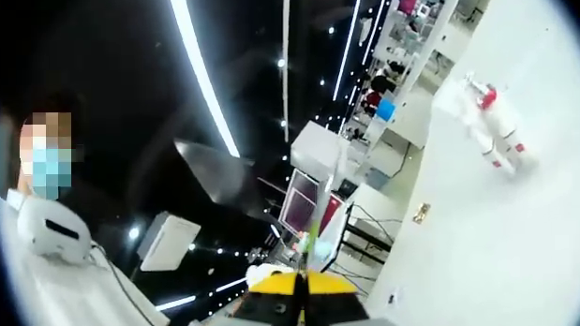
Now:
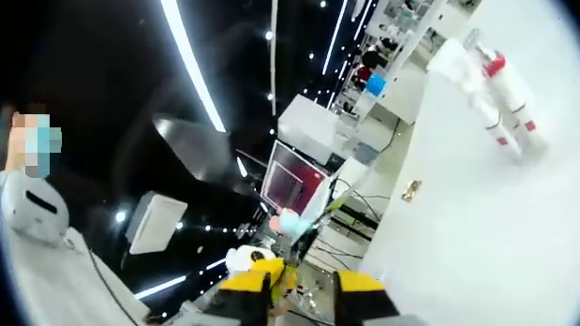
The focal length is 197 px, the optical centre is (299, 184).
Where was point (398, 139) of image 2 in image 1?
[409, 162]
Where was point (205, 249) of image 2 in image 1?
[216, 271]
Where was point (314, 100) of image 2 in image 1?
[325, 126]
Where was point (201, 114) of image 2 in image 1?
[217, 139]
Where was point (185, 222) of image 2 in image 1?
[197, 244]
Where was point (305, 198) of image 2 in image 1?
[323, 223]
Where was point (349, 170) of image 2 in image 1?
[361, 195]
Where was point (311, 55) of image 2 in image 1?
[322, 82]
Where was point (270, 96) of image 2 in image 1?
[283, 123]
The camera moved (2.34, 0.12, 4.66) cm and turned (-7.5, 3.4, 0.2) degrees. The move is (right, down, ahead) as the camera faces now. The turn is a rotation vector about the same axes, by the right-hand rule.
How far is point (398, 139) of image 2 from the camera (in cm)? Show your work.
Match in image 1: (409, 162)
Lens distortion: too large to triangulate
Depth by eye ~ 318.3 cm
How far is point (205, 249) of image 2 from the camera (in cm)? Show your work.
Match in image 1: (216, 271)
Lens distortion: too large to triangulate
Depth by eye ~ 472.8 cm
